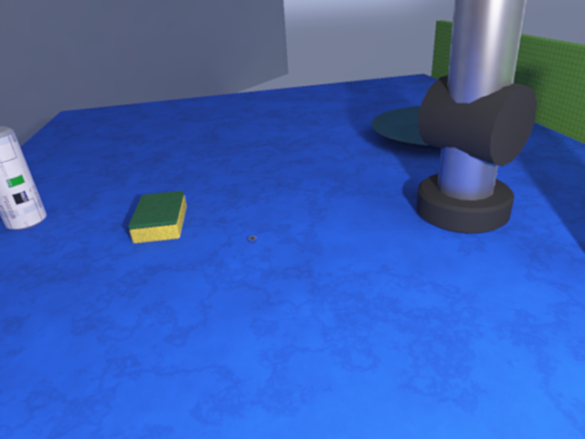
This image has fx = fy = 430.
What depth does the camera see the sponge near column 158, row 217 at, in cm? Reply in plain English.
In this image, the depth of the sponge near column 158, row 217 is roughly 55.1 centimeters.
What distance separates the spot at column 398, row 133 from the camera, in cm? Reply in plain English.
Seen from the camera, the spot at column 398, row 133 lies at a depth of 83.3 centimeters.
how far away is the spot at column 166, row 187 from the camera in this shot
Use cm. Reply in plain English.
Measured from the camera, the spot at column 166, row 187 is 69.6 centimeters away.
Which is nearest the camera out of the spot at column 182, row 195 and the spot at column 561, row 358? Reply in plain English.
Of the spot at column 182, row 195 and the spot at column 561, row 358, the camera is closer to the spot at column 561, row 358.
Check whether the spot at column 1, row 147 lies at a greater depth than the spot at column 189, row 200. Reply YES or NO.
NO.
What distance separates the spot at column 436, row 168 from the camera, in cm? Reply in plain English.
Looking through the camera, the spot at column 436, row 168 is about 69.1 centimeters away.
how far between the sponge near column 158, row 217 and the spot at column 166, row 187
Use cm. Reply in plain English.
Straight-line distance, the sponge near column 158, row 217 to the spot at column 166, row 187: 15.6 centimeters.
